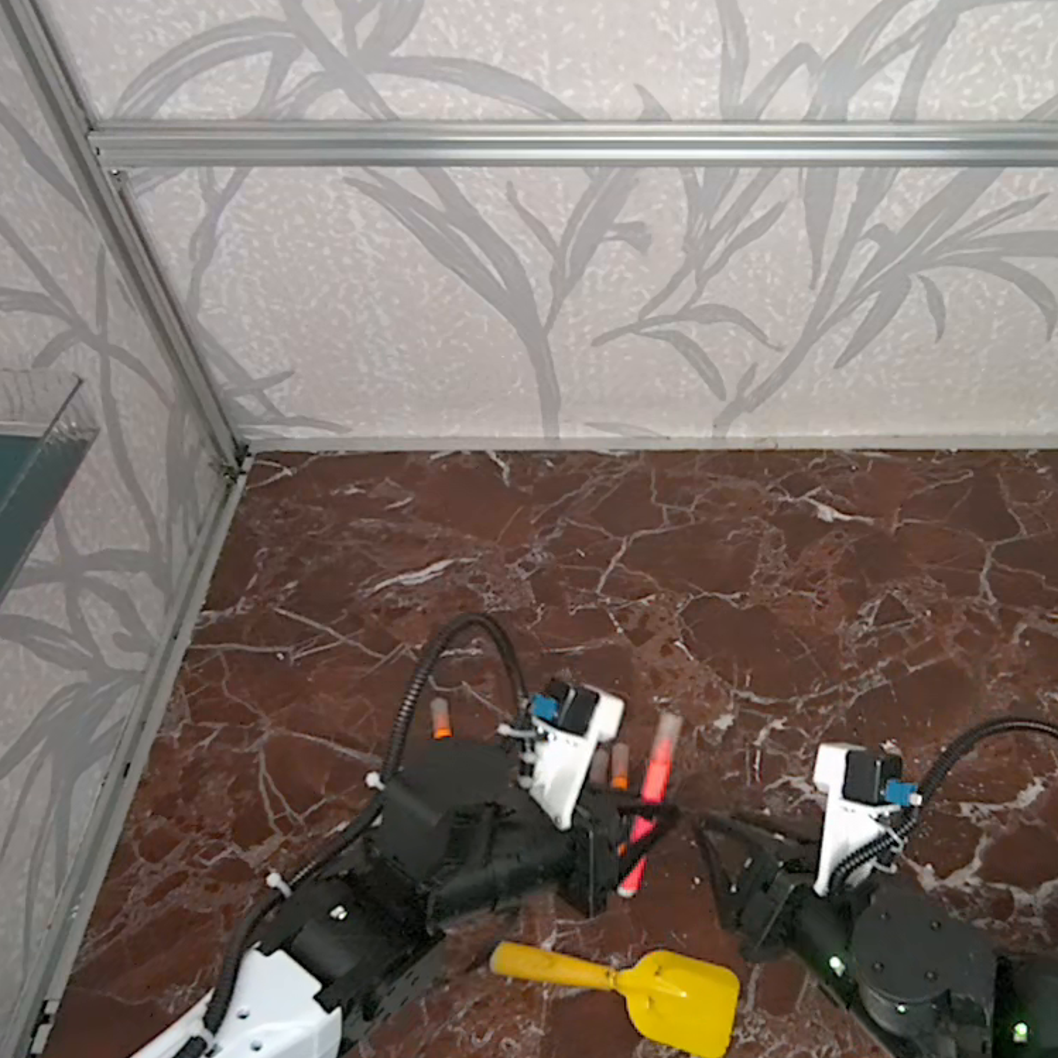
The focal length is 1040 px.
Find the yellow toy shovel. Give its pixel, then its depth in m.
(680, 1000), 0.824 m
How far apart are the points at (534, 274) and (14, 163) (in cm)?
46.9
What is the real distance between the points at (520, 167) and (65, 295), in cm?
43.9
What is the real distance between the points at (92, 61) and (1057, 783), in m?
1.082
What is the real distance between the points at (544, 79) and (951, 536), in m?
0.631
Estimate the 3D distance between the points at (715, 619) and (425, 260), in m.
0.482
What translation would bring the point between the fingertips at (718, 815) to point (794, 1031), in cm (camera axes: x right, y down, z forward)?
6.4, 19.7, 9.6
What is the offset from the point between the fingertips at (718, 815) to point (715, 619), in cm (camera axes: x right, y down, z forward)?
1.1, -11.0, 35.2
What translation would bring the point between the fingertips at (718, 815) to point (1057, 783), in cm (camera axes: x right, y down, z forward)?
32.3, 3.3, 23.4
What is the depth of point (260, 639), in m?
1.071
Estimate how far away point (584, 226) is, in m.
1.059
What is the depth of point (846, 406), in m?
1.247
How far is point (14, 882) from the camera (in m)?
0.894
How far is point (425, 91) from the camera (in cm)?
94.4
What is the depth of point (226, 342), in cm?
115.9
